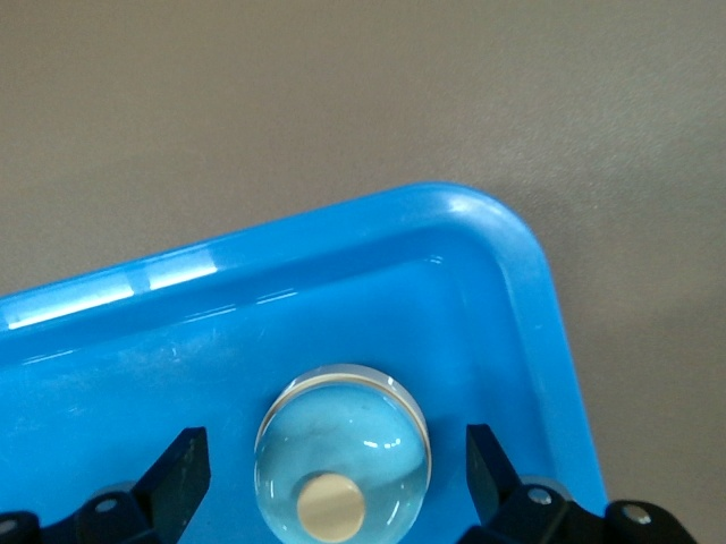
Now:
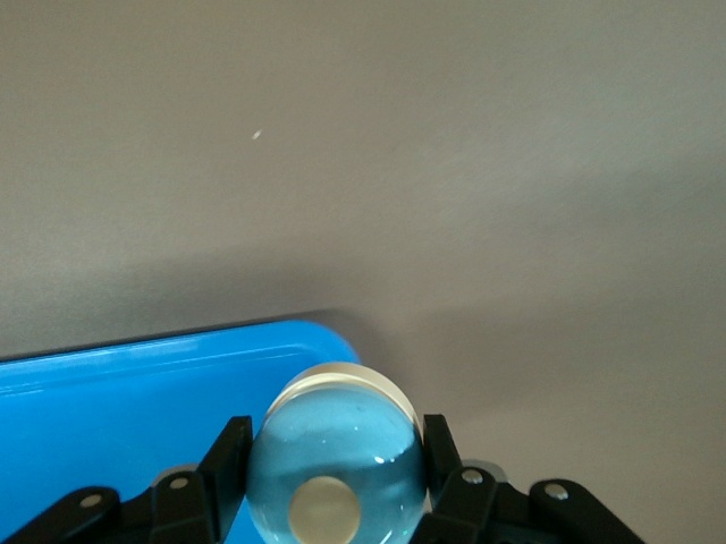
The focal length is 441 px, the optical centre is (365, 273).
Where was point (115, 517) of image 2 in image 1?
on the gripper
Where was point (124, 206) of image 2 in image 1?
[140, 72]
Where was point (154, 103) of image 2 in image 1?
out of view
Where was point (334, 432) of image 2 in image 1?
moved
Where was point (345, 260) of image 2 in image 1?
[480, 106]
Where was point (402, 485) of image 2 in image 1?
moved
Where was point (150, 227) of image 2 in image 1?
[179, 96]
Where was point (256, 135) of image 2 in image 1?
out of view
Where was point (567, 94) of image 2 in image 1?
out of view
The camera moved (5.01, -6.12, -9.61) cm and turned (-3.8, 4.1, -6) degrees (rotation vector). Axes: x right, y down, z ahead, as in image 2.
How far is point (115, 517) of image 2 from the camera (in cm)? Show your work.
In image 1: it moves with the camera, so can't triangulate
Estimated depth ≈ 10.3 cm
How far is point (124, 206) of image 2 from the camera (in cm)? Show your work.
In image 1: (140, 72)
Lens distortion: small
Without the rotation = (140, 72) rotated by (3.8, -4.1, 6) degrees = (116, 0)
Shift in y = 0 - 206 = -206 px
Pixels from centre = 0 - 273 = -273 px
Depth = (focal length * move down - pixels from centre * move ahead) / shift = (441 * (-6.12) - (-273) * (-9.61)) / (-206) = (-2698.92 - 2623.53) / (-206) = -5322.45 / (-206) = 25.8 cm
